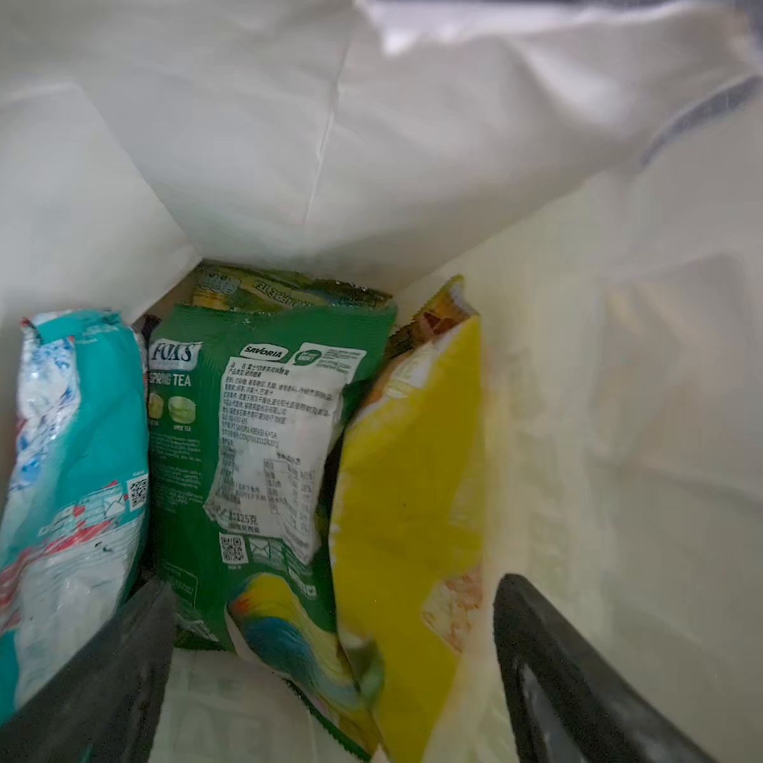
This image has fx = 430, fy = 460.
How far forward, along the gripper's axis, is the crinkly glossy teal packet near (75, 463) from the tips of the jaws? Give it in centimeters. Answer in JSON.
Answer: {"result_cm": 6.3}
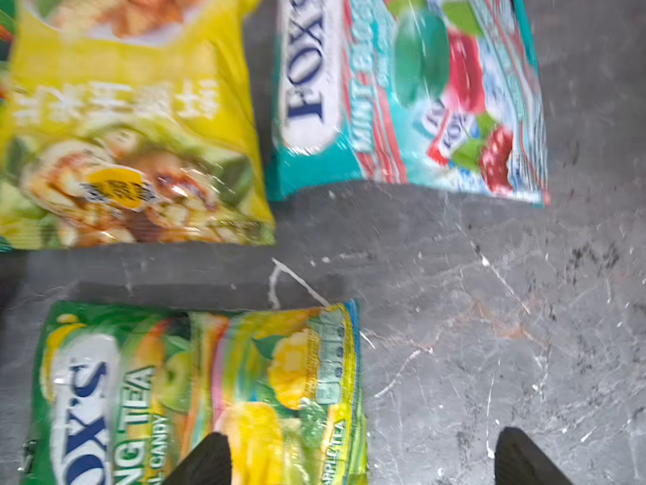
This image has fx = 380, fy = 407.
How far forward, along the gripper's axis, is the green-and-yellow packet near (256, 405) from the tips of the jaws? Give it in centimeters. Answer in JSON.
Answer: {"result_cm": 5.3}
